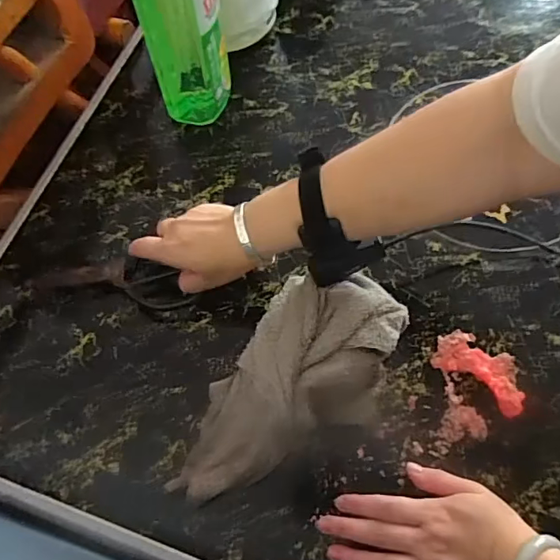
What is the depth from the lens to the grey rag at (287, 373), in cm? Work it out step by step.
Edge pixels: (361, 272), (194, 501)
Actual span across the line of sight ≈ 25.2 cm
Span in the image = sqrt((361 - 194)^2 + (501 - 272)^2) = 283 px
Focal length ≈ 490 px
Depth = focal length * actual span / span in the image = 490 * 25.2 / 283 = 43.6 cm
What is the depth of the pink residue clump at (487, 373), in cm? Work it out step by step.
Edge pixels: (457, 329), (456, 441)
Actual span across the line of sight ≈ 10.3 cm
Span in the image = sqrt((457 - 456)^2 + (441 - 329)^2) = 112 px
Depth = focal length * actual span / span in the image = 490 * 10.3 / 112 = 45.1 cm
